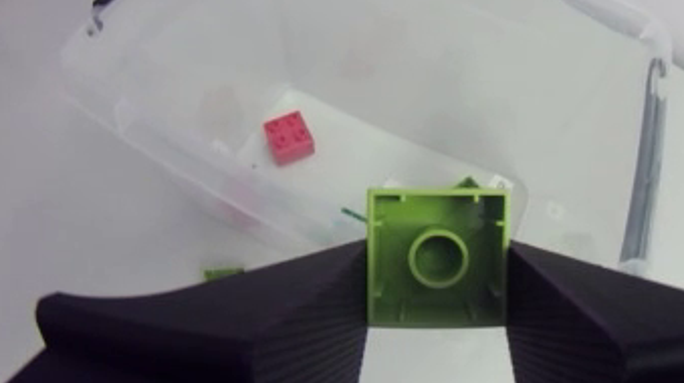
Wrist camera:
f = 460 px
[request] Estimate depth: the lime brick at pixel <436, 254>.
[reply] Roughly 98 millimetres.
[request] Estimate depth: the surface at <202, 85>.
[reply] Roughly 295 millimetres.
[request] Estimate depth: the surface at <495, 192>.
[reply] Roughly 93 millimetres.
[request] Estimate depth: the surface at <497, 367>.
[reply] Roughly 283 millimetres.
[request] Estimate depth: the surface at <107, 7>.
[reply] Roughly 203 millimetres.
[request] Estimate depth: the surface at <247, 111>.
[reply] Roughly 356 millimetres.
